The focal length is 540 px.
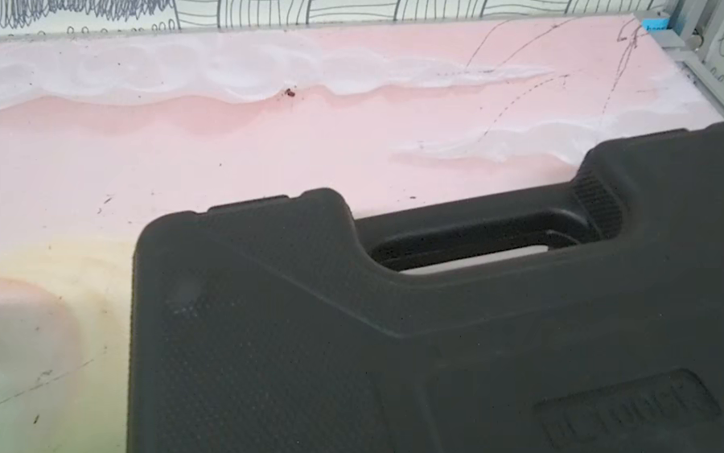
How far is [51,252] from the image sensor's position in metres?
0.241

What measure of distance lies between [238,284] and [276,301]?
12 mm

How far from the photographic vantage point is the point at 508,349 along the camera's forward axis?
0.455ft

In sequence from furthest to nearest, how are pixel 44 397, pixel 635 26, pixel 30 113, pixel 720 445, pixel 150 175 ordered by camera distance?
pixel 635 26, pixel 30 113, pixel 150 175, pixel 44 397, pixel 720 445

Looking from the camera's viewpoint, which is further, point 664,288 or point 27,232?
point 27,232

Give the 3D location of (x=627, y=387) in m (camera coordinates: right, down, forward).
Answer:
(0.064, 0.036, 0.133)

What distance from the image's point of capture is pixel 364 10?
1.399 feet

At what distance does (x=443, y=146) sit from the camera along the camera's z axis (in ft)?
0.995

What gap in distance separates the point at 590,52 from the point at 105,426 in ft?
1.154

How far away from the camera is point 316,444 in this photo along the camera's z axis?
11.9 centimetres

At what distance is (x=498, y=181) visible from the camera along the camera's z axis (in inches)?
11.20

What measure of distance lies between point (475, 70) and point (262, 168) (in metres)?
0.157

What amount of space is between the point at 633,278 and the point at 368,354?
7.9cm

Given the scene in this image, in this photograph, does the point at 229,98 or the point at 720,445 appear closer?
the point at 720,445

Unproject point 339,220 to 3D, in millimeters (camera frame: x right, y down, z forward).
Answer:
(-8, -2, 169)

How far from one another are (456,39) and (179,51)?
18.8cm

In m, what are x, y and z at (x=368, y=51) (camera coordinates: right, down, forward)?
(0.003, -0.109, 0.368)

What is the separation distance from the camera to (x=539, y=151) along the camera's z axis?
0.303 meters

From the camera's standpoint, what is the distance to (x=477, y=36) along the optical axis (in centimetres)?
38.3

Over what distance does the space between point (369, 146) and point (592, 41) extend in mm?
187

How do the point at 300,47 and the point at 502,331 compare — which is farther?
the point at 300,47

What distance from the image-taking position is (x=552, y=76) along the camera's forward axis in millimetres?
352

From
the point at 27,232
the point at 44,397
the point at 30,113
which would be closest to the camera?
the point at 44,397
